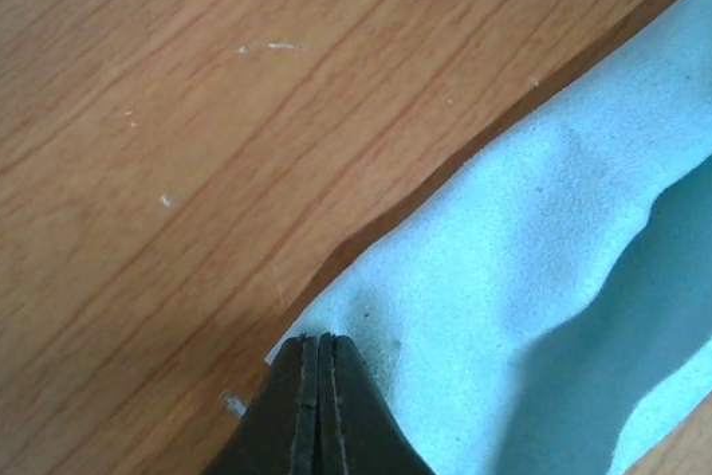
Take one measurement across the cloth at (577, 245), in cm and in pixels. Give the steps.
Real span ≈ 6.6 cm
Opposite edges: (488, 146), (710, 391)
Span in the image = √((710 - 488)² + (391 - 146)²) = 331 px
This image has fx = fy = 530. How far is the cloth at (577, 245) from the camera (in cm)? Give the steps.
Distance = focal length × real span / span in the image = 530 × 6.6 / 331 = 10.6 cm
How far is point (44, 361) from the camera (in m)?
0.093
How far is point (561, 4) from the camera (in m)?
0.109
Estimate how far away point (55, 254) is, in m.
0.094
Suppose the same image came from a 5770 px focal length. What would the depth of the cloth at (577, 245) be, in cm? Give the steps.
Distance = focal length × real span / span in the image = 5770 × 6.6 / 331 = 115.1 cm
